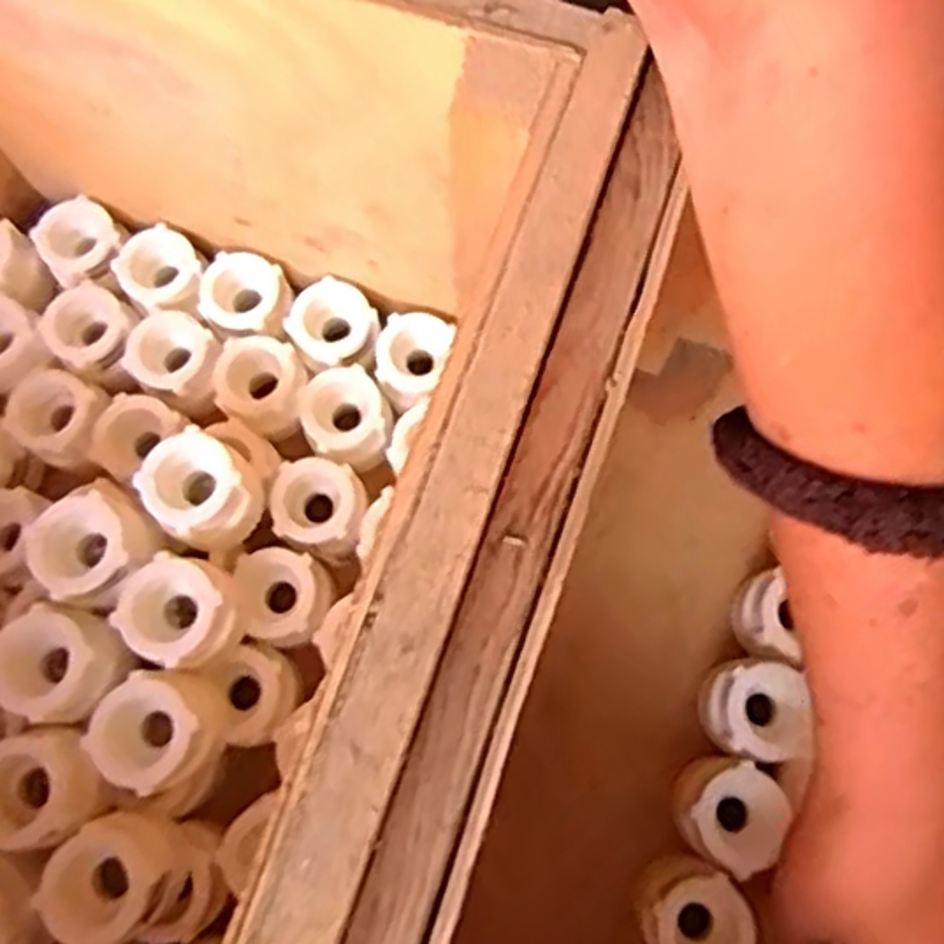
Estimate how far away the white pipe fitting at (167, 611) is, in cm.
38.5
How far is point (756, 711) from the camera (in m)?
0.40
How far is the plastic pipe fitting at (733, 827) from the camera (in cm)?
40.0
